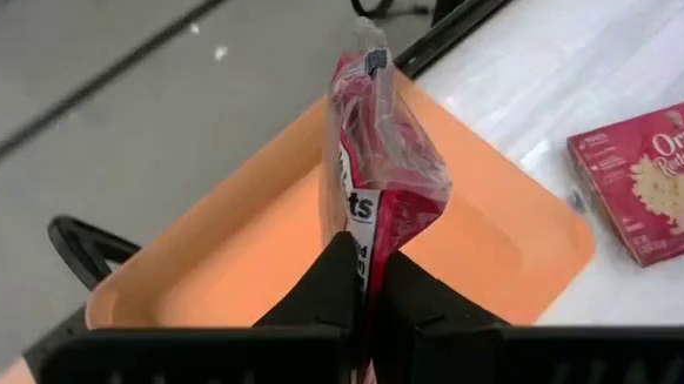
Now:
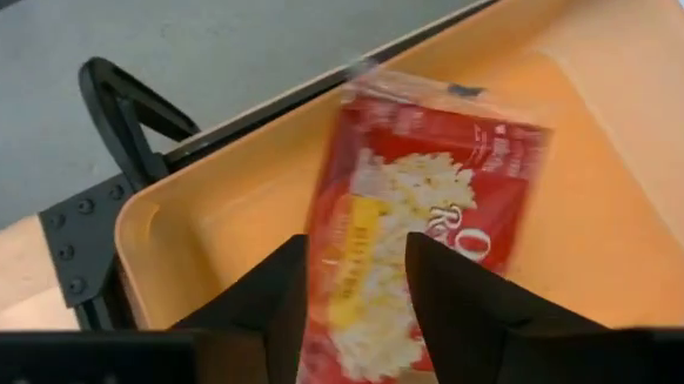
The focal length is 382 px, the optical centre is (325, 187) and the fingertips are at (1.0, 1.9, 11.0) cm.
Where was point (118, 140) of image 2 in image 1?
[87, 270]
